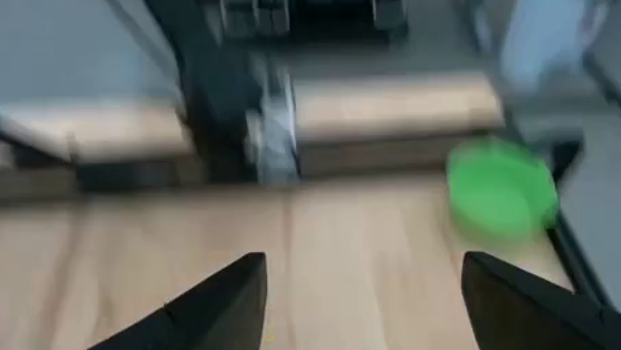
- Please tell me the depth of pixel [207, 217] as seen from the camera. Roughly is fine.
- 54cm
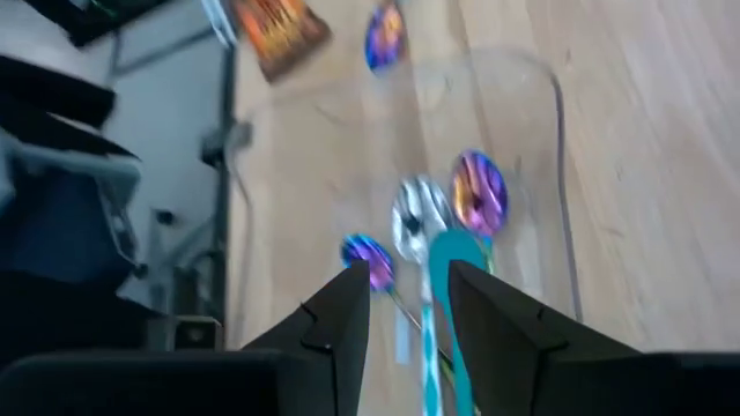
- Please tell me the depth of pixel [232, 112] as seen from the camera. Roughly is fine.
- 37cm
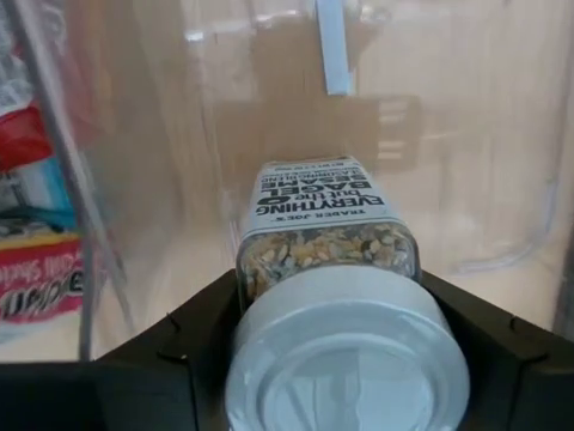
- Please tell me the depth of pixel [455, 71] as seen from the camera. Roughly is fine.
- 16cm
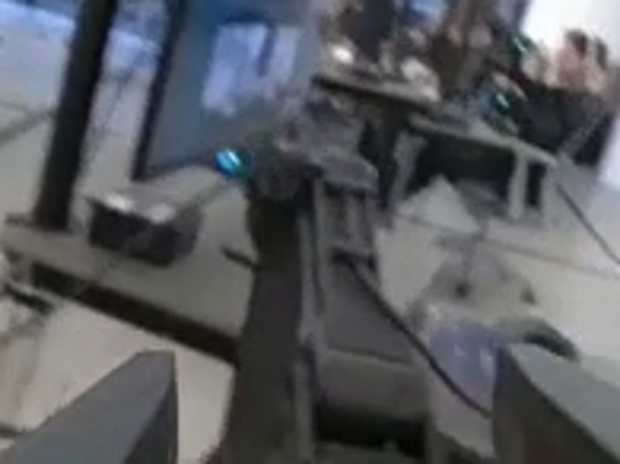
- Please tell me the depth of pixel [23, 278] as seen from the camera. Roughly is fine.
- 121cm
